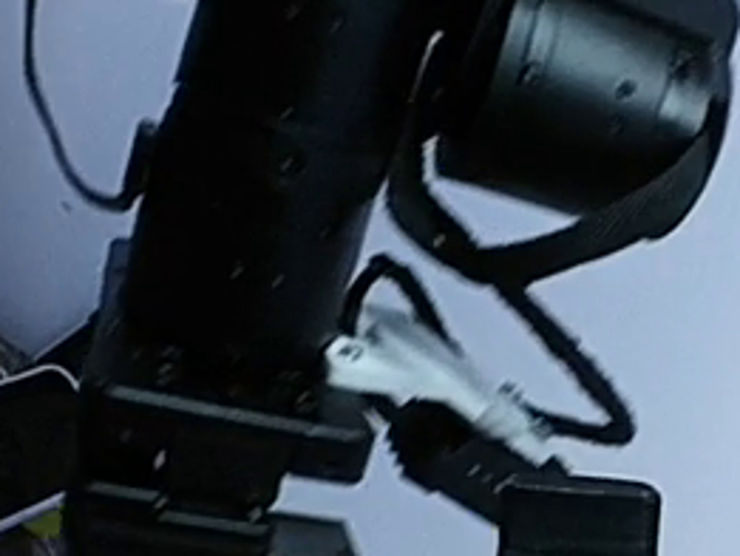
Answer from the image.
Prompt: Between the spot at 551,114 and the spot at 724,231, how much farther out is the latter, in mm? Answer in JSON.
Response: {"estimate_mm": 562}

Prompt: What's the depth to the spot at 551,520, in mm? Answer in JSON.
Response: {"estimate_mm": 123}

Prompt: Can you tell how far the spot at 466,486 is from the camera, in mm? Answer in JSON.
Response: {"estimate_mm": 261}

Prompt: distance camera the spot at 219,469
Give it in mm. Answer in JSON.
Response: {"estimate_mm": 206}

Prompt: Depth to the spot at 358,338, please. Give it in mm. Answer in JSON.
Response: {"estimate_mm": 242}

